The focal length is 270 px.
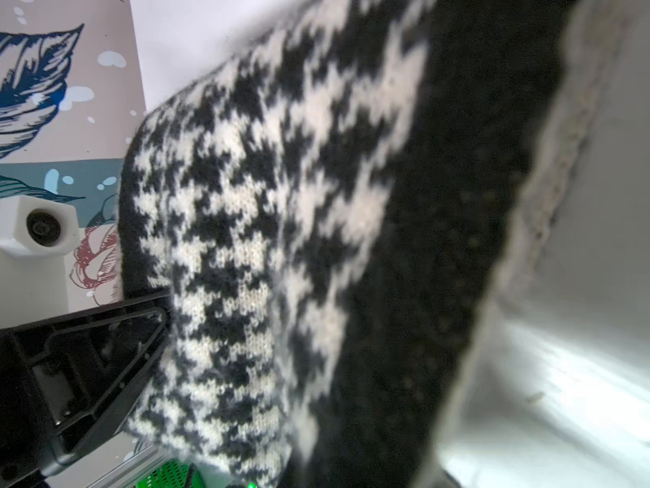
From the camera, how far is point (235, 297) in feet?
0.431

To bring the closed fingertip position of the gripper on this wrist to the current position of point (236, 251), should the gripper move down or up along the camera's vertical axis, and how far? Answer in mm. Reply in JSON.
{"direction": "up", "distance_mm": 47}

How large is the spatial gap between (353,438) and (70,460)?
12.8 cm

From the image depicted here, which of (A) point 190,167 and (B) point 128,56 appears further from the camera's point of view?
(B) point 128,56

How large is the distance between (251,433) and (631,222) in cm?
17.7

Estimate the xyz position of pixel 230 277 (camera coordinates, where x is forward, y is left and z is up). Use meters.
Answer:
(0.128, 0.043, -0.014)

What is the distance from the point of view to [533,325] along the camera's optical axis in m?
0.091

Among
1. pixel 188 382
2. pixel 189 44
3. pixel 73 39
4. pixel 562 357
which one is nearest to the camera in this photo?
pixel 562 357

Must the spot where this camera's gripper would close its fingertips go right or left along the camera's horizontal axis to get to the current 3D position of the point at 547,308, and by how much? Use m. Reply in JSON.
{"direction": "right", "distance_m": 0.069}

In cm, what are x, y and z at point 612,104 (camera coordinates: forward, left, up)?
(6.7, -7.5, 3.4)

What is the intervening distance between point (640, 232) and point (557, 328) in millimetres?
35

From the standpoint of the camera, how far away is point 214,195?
12.2 cm

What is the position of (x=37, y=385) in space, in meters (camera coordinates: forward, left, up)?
(0.119, 0.118, -0.054)

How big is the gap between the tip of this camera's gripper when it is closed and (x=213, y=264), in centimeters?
7.9

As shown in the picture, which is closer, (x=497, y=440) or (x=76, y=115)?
(x=497, y=440)

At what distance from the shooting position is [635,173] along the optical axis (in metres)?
0.067

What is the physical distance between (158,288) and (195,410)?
0.069 m

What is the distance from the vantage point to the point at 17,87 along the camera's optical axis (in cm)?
30.5

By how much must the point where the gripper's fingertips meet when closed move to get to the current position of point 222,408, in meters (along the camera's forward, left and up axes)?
(0.055, 0.060, -0.032)

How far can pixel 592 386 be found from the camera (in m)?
0.083

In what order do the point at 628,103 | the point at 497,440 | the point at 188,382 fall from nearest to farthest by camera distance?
the point at 628,103 < the point at 497,440 < the point at 188,382

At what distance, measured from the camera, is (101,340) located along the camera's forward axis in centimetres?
14.7

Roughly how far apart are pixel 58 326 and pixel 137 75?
1.150ft

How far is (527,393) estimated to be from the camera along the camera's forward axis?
0.098m

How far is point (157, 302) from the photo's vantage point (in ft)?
0.532

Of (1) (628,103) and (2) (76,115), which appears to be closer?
(1) (628,103)

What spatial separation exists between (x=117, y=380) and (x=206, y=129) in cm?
11.9
